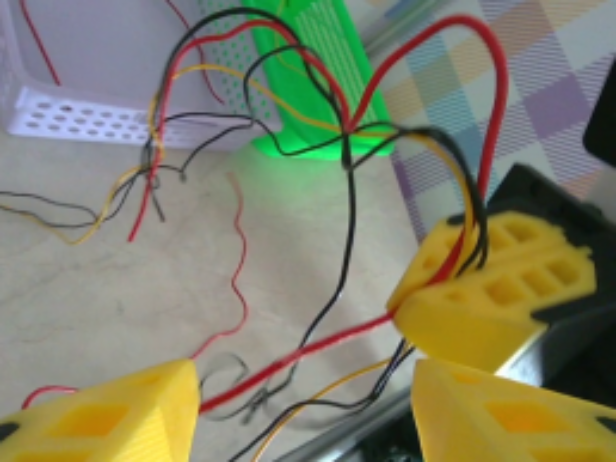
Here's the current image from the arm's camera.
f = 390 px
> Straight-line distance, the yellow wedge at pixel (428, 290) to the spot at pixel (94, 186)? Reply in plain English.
The distance is about 319 millimetres.
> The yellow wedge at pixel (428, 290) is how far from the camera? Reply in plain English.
Its depth is about 118 millimetres.
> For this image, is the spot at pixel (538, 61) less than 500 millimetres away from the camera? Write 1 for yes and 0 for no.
0
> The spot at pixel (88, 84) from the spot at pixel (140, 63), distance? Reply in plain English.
It comes to 74 millimetres.
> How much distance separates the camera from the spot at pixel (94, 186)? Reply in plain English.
Somewhere near 338 millimetres.
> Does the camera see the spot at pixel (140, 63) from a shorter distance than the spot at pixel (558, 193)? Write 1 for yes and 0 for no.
0
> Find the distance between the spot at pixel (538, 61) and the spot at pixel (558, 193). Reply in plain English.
They're about 717 millimetres apart.
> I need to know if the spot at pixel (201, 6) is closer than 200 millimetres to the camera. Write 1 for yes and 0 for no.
0
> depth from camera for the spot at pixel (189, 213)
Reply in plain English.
402 millimetres, roughly.
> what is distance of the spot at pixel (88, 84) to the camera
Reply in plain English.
The spot at pixel (88, 84) sits about 362 millimetres away.
